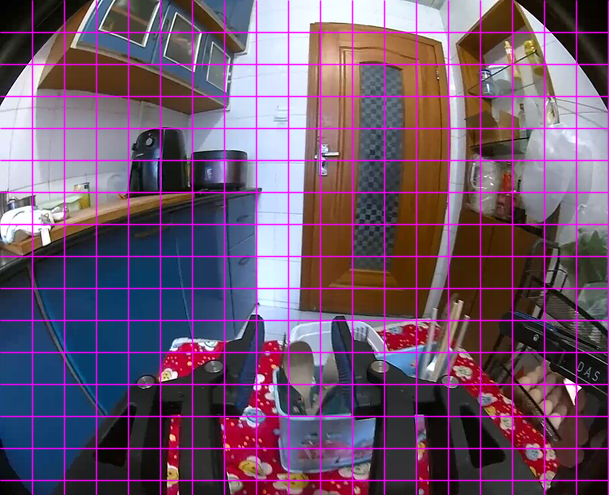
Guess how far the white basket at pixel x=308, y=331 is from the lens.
35.3 centimetres from the camera.
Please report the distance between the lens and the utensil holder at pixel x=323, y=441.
Roughly 16.1 centimetres from the viewpoint.
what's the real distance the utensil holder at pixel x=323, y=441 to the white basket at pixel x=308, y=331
~19.9 centimetres
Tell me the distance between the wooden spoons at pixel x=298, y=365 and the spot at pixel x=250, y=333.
Straight line: 10.9 centimetres.
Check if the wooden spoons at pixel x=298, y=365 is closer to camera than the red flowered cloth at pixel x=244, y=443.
Yes.
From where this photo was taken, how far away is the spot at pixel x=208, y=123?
Its depth is about 123.5 centimetres.
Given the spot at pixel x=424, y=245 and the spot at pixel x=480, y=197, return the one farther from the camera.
The more distant is the spot at pixel x=424, y=245.
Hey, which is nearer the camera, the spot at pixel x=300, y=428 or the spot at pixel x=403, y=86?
The spot at pixel x=300, y=428 is closest.
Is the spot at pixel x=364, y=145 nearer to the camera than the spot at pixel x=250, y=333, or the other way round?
Going with the spot at pixel x=250, y=333.
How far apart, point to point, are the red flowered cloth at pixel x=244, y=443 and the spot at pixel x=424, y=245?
Just about 139.4 centimetres.
